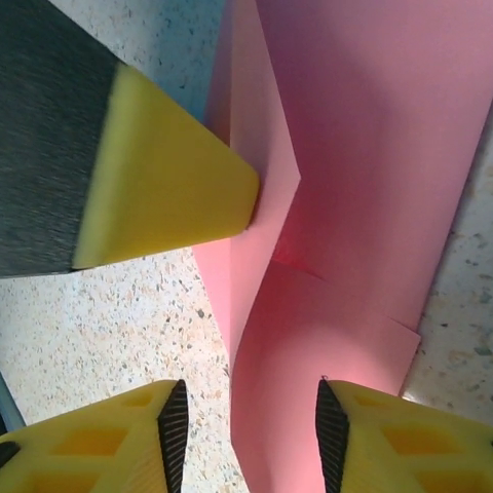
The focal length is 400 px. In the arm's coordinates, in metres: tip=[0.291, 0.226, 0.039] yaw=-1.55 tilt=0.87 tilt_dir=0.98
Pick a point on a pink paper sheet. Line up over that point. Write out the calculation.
Pink paper sheet: at (386, 82)
Where the gripper would land: (328, 370)
Offset right in the picture ≈ 0.019 m
Offset up in the picture ≈ 0.077 m
Picture right, in the arm's axes = (cos(yaw), sin(yaw)) = (cos(-1.55), sin(-1.55)) = (0.021, -1.000)
Picture up, in the arm's axes = (-sin(yaw), cos(yaw)) = (1.000, 0.021)
Move = offset right * picture right + offset up * picture up = 0.019 * (0.021, -1.000) + 0.077 * (1.000, 0.021) = (0.077, -0.017) m
Target = tip + move = (0.291, 0.226) + (0.077, -0.017) = (0.368, 0.209) m
Length of the move = sqrt(0.077^2 + (-0.017)^2) = 0.079 m
Lined up to begin with (within 0.02 m)? 0.079 >= 0.02, so no
